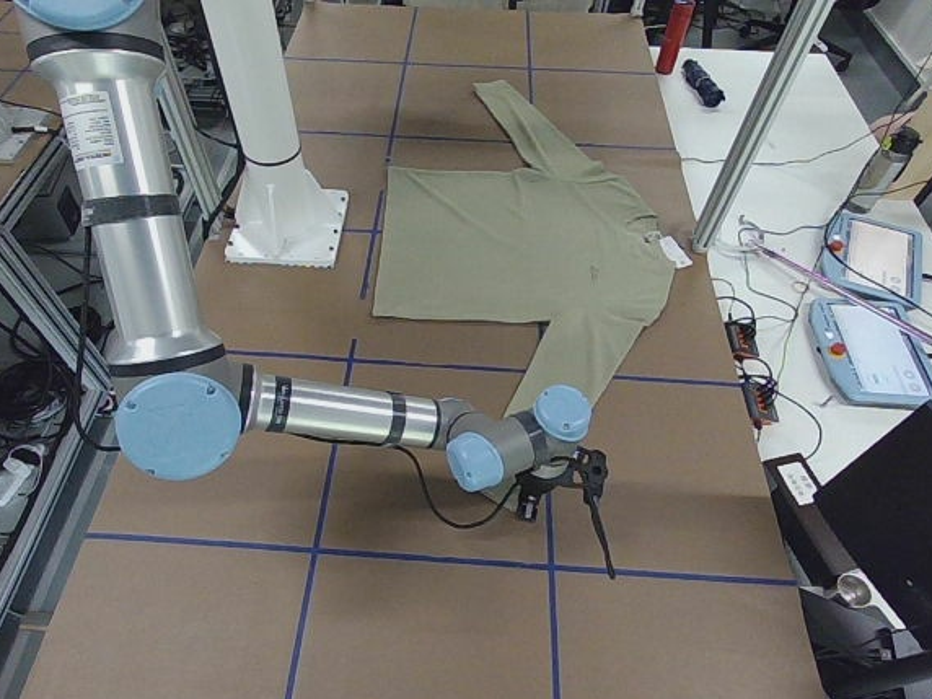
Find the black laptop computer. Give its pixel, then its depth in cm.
(883, 512), 88.3 cm
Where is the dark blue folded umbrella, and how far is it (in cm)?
(696, 75), 204.5 cm
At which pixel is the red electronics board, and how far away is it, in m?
(740, 334), 1.378 m
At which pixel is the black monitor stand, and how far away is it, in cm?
(867, 667), 97.4 cm
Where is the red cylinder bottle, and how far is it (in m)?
(678, 25), 1.979 m
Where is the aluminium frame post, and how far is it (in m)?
(804, 30), 1.023 m
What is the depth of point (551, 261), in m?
1.417
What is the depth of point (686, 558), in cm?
101.4
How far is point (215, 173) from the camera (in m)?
1.372
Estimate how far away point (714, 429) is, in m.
1.157
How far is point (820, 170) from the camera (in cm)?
179.7
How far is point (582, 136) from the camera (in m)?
1.720
